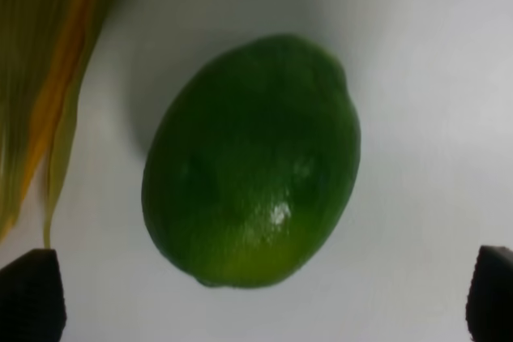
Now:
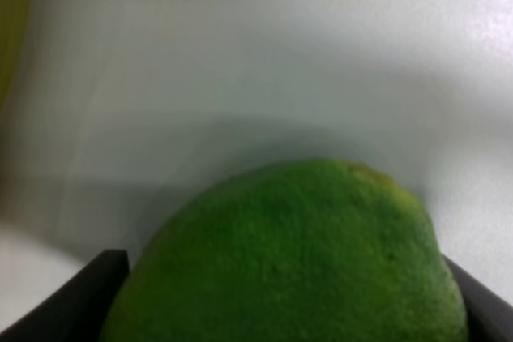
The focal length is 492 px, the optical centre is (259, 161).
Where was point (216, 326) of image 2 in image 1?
[240, 100]
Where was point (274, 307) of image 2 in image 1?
[268, 91]
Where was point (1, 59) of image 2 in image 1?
[112, 2]
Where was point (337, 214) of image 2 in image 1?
[300, 59]
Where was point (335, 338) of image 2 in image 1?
[298, 105]
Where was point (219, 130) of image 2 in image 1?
[235, 44]
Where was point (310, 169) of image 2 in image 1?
[287, 45]
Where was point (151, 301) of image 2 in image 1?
[207, 98]
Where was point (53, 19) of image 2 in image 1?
out of view
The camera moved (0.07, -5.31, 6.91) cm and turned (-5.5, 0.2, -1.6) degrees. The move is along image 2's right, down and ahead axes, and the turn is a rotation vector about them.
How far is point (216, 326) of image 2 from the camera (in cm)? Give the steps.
In image 1: (240, 100)
Lens distortion: small
Corrected for the turn = (240, 100) rotated by (5.5, -0.2, 1.6) degrees = (240, 51)
Parallax in y = 51 - 326 = -275 px
Pixels from centre = 51 - 161 = -110 px
Depth = (focal length · move down - pixels from centre · move ahead) / parallax = (492 · (-5.31) - (-110) · 6.91) / (-275) = (-2612.52 - (-760.1)) / (-275) = -1852.42 / (-275) = 6.7 cm
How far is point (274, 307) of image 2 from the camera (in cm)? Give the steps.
In image 1: (268, 91)
Lens distortion: small
Corrected for the turn = (268, 91) rotated by (5.5, -0.2, 1.6) degrees = (269, 42)
Parallax in y = 42 - 307 = -265 px
Pixels from centre = 42 - 161 = -119 px
Depth = (focal length · move down - pixels from centre · move ahead) / parallax = (492 · (-5.31) - (-119) · 6.91) / (-265) = (-2612.52 - (-822.29)) / (-265) = -1790.23 / (-265) = 6.8 cm
